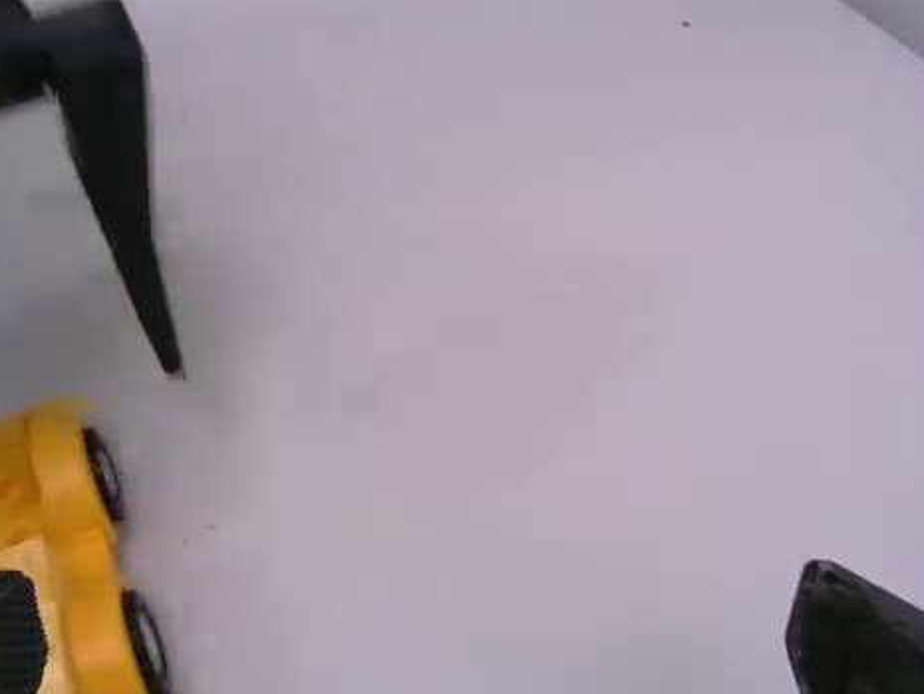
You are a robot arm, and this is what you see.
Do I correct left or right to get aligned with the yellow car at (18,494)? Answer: From the hand's current position, the yellow car at (18,494) is to the left.
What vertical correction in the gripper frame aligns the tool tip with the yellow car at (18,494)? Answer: The up/down move of the end effector in its own frame that lines it up with the yellow car at (18,494) is 4.7 centimeters down.
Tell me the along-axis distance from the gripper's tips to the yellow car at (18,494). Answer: Along where the gripper points, the separation between its tips and the yellow car at (18,494) is 8.2 centimeters.
